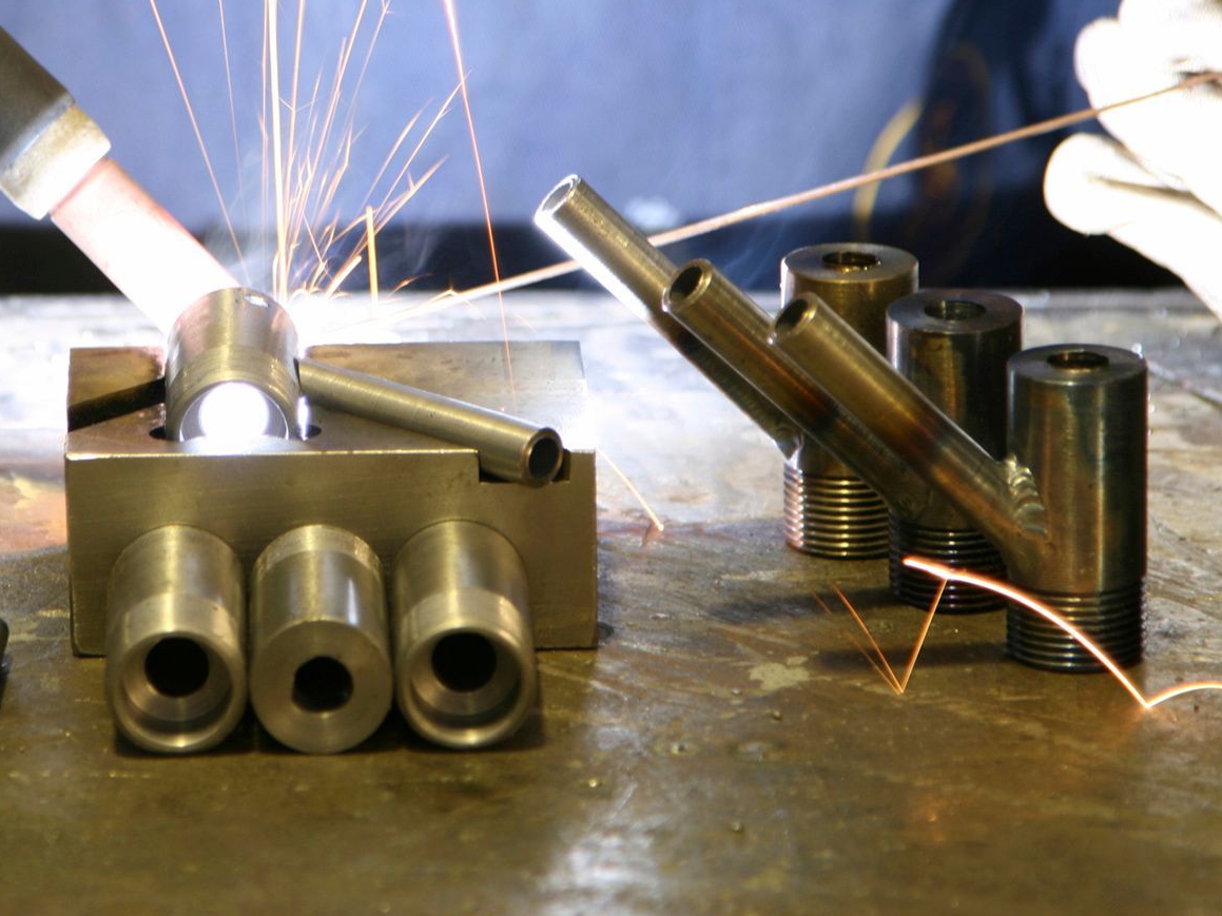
Q1. Bigger object, the metal cylinder sleeve at pixel x=1081, y=502 or the brass-colored metal part at pixel x=341, y=475? answer pls
A1. The brass-colored metal part.

Q2. Checking: how far is the metal cylinder sleeve at pixel x=1081, y=502 from the brass-colored metal part at pixel x=341, y=475?
A2. 14.3 cm.

